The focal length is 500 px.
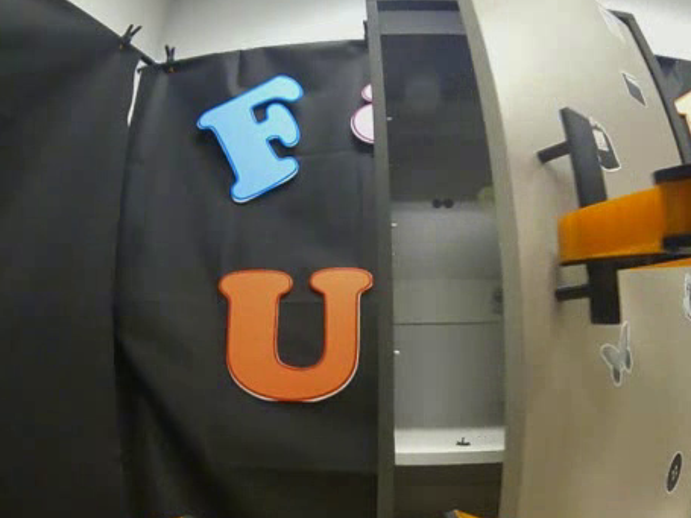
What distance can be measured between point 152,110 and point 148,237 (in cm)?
36.5

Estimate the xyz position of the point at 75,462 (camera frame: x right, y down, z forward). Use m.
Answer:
(-0.537, 0.441, 0.770)

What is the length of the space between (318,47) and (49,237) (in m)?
0.769

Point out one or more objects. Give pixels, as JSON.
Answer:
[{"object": "tall dark cabinet", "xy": [398, 287]}]

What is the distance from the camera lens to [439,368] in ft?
2.234

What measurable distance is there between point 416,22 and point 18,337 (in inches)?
33.69

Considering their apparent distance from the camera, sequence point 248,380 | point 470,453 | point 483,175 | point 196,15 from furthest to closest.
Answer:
1. point 196,15
2. point 248,380
3. point 483,175
4. point 470,453

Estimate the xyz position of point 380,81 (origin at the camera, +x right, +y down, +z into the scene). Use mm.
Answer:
(39, -223, 502)

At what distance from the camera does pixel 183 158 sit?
3.428 feet

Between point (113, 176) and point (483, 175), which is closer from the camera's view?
point (483, 175)

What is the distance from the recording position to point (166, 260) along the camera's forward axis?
993 mm

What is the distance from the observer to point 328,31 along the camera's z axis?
1413 millimetres

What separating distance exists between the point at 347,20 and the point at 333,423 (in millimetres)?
1356

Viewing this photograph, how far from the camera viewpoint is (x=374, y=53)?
0.511 m

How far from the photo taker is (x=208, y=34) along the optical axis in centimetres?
149.5

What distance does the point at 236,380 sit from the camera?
37.03 inches

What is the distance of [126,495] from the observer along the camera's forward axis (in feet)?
2.872

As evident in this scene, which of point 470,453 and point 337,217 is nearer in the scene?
point 470,453
